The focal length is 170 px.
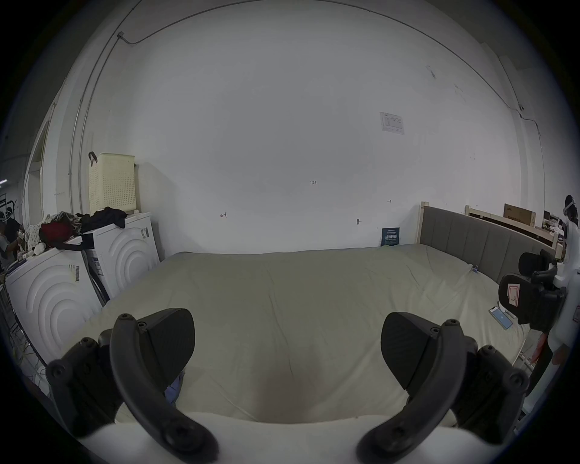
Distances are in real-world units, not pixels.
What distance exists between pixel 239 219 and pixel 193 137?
0.734 metres

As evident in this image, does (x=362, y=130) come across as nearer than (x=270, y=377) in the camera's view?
No

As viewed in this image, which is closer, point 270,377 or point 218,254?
point 270,377

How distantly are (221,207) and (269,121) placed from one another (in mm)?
699

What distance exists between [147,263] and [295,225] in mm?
1140

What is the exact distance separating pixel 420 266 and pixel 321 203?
0.768 meters

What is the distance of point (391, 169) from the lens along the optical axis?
112.0 centimetres

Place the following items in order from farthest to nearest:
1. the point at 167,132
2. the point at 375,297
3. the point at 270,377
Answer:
1. the point at 167,132
2. the point at 375,297
3. the point at 270,377

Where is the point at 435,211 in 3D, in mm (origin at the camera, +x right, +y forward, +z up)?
(1085, 974, 160)

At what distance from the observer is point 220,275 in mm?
833

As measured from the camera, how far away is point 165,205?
3.727ft

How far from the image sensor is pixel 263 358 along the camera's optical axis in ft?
1.252

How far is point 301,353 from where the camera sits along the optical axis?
0.396m

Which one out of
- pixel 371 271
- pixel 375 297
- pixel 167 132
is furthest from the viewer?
pixel 167 132

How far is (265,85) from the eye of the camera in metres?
0.936

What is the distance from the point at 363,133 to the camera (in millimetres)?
1050

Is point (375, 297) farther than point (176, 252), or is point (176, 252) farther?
point (176, 252)

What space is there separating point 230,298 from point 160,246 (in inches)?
41.65

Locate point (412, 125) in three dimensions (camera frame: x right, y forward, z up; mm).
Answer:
(1036, 1016, 906)

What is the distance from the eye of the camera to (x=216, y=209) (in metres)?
1.160

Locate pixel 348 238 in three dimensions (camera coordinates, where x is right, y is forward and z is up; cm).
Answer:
(44.0, 124.1, -4.3)

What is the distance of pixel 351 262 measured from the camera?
3.086ft

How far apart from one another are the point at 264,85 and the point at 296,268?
128.7 cm
